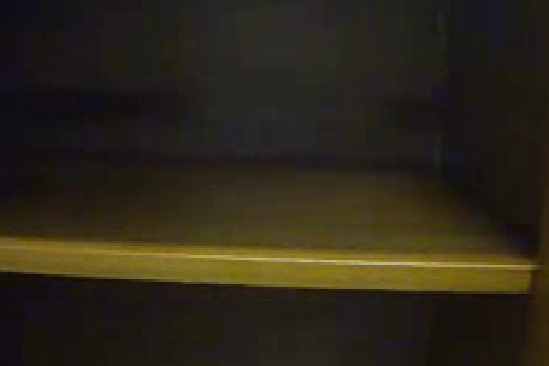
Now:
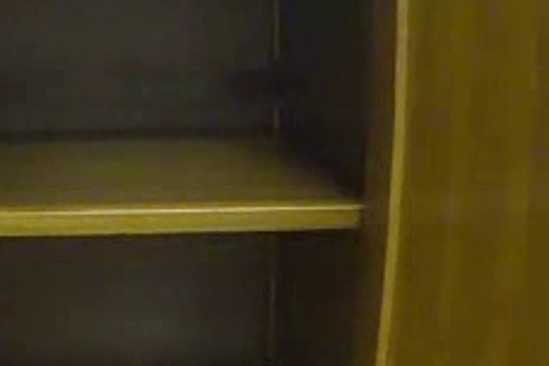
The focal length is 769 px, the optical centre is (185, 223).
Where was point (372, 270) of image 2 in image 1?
[542, 338]
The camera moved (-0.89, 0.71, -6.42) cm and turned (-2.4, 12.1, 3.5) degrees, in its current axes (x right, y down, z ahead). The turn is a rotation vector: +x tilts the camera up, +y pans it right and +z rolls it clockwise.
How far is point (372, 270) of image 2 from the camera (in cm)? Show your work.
Match in image 1: (542, 338)
Lens distortion: too large to triangulate
Estimated depth ≈ 38.1 cm
